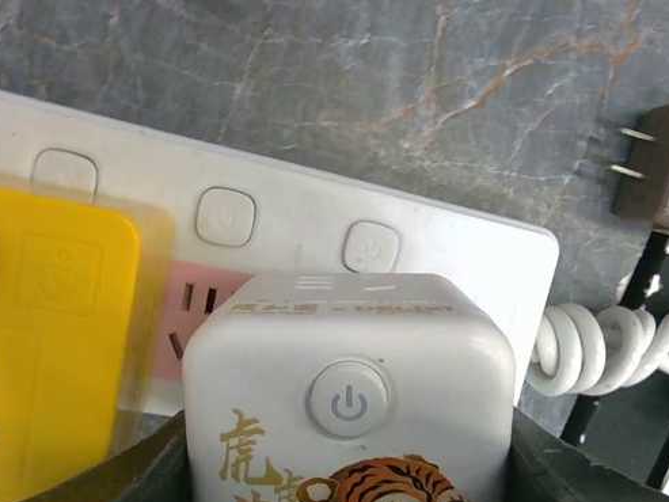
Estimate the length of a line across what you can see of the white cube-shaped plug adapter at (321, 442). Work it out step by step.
Real size ≈ 5.5 cm
Edges: (187, 442), (509, 442)
Size in the image = 509 − 187 = 322 px
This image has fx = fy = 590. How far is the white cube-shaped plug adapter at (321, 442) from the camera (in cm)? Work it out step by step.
Distance = focal length × real size / size in the image = 590 × 5.5 / 322 = 10.1 cm
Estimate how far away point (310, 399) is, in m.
0.10
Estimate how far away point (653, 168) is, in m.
0.20
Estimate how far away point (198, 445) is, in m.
0.10
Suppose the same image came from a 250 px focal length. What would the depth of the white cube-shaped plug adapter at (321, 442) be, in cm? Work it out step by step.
Distance = focal length × real size / size in the image = 250 × 5.5 / 322 = 4.3 cm
